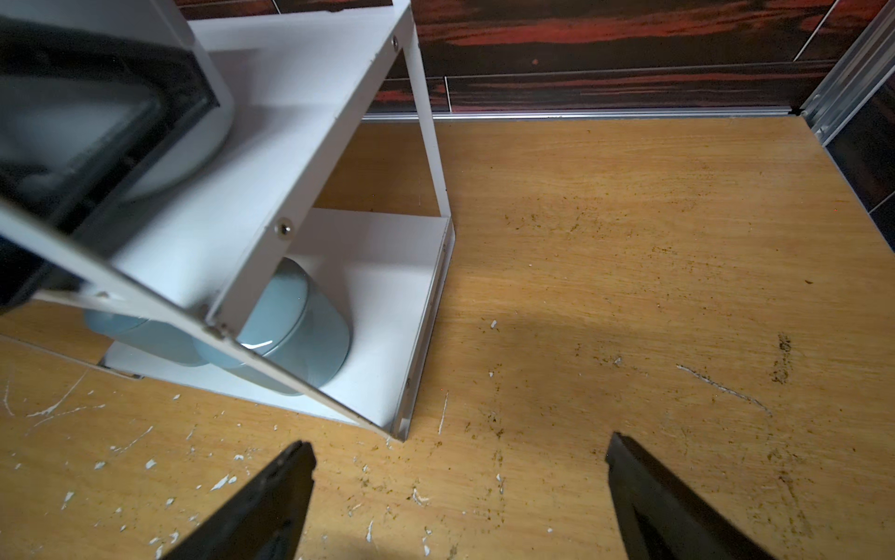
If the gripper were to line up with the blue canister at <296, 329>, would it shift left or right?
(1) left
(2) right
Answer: (1) left
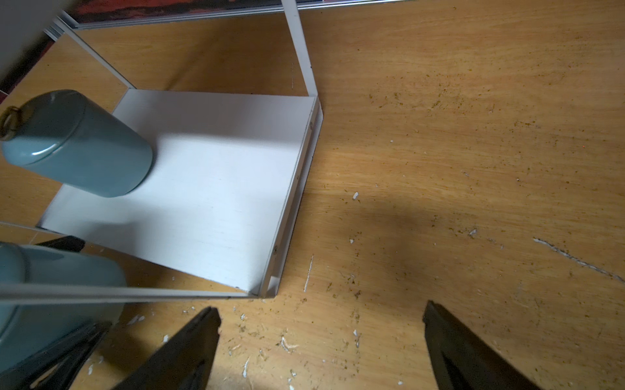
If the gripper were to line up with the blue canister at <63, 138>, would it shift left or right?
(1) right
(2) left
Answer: (2) left
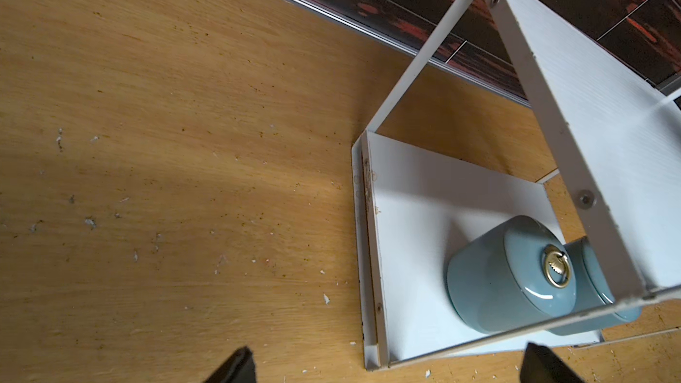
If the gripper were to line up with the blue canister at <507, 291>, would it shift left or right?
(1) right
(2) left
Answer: (1) right
